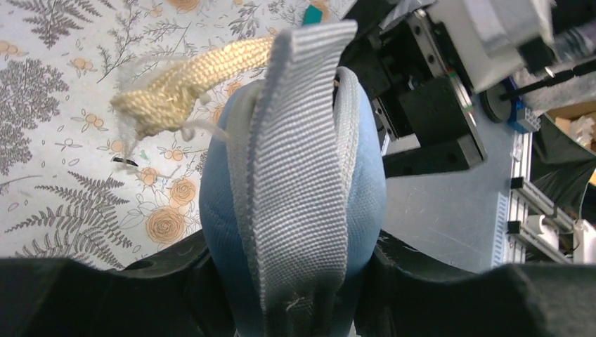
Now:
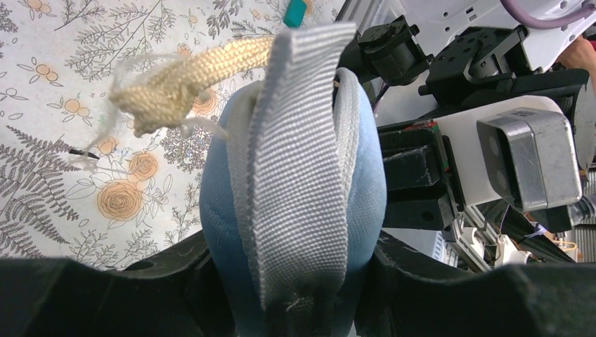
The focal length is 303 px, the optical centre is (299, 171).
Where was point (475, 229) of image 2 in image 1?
[543, 216]
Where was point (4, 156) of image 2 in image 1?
[68, 197]
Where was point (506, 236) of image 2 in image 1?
[584, 222]
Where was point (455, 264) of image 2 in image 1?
[522, 257]
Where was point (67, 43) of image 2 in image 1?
[108, 92]
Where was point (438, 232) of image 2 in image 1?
[498, 224]
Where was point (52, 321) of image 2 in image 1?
on the gripper
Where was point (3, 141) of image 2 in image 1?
[66, 184]
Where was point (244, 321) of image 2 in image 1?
on the gripper
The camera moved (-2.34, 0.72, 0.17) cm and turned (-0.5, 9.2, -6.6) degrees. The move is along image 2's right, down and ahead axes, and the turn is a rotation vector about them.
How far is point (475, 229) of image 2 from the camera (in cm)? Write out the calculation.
In image 1: (543, 216)
Lens distortion: small
Without the rotation = (543, 216) rotated by (0.5, -9.2, 6.6) degrees = (466, 231)
Shift in x = 466 - 475 = -9 px, too small to triangulate
Depth ≈ 79.8 cm
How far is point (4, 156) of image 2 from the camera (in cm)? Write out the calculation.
In image 1: (68, 197)
Lens distortion: small
Without the rotation = (68, 197) rotated by (0.5, -9.2, 6.6) degrees = (-22, 164)
Shift in x = -22 - 4 = -26 px
Pixels from centre = -22 - 299 = -321 px
Depth = (focal length × move right - pixels from centre × move ahead) / shift = (303 × (-2.34) - (-321) × 0.17) / (-26) = (-709.02 - (-54.57)) / (-26) = -654.45 / (-26) = 25.2 cm
